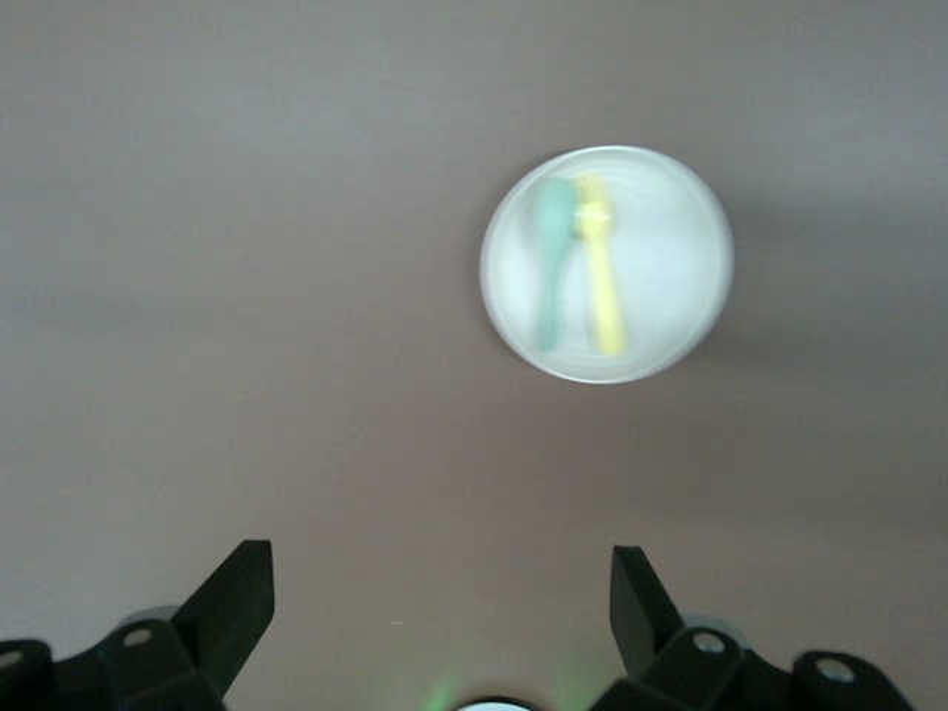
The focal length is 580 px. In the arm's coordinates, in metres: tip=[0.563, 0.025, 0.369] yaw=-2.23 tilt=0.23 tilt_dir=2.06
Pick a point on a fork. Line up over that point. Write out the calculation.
Fork: pixel (594, 211)
Going straight down, the gripper lands at: (504, 312)
Offset right in the picture ≈ 0.076 m
Offset up in the picture ≈ 0.085 m
Picture right, in the arm's axes = (cos(yaw), sin(yaw)) = (cos(-2.23), sin(-2.23)) = (-0.612, -0.790)
Picture up, in the arm's axes = (-sin(yaw), cos(yaw)) = (0.790, -0.612)
Move = offset right * picture right + offset up * picture up = 0.076 * (-0.612, -0.790) + 0.085 * (0.790, -0.612) = (0.021, -0.112) m
New position = tip + move = (0.563, 0.025) + (0.021, -0.112) = (0.584, -0.087) m
Length of the move = sqrt(0.021^2 + (-0.112)^2) = 0.114 m
Lined up before moving (within 0.02 m)? 0.114 >= 0.02, so no
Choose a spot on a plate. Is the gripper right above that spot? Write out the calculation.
Plate: pixel (670, 236)
Going straight down, the gripper lands at: (504, 312)
Offset right in the picture ≈ 0.140 m
Offset up in the picture ≈ 0.064 m
Picture right, in the arm's axes = (cos(yaw), sin(yaw)) = (cos(-2.23), sin(-2.23)) = (-0.612, -0.790)
Picture up, in the arm's axes = (-sin(yaw), cos(yaw)) = (0.790, -0.612)
Move = offset right * picture right + offset up * picture up = 0.140 * (-0.612, -0.790) + 0.064 * (0.790, -0.612) = (-0.035, -0.150) m
New position = tip + move = (0.563, 0.025) + (-0.035, -0.150) = (0.528, -0.125) m
Length of the move = sqrt((-0.035)^2 + (-0.150)^2) = 0.154 m
Lined up (within 0.02 m)? 0.154 >= 0.02, so no
